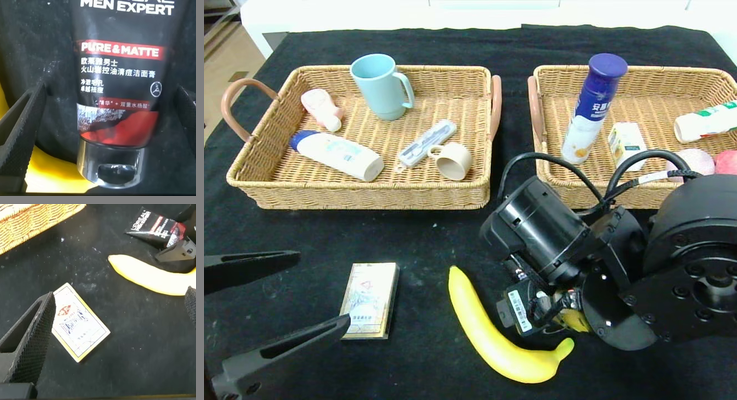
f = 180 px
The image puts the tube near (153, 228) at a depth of 30 centimeters.
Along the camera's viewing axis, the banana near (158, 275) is 27 centimeters out.
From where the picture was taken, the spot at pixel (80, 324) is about 24 centimeters away.
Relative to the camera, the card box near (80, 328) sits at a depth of 24 centimeters.
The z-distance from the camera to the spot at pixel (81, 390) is 24 centimeters.
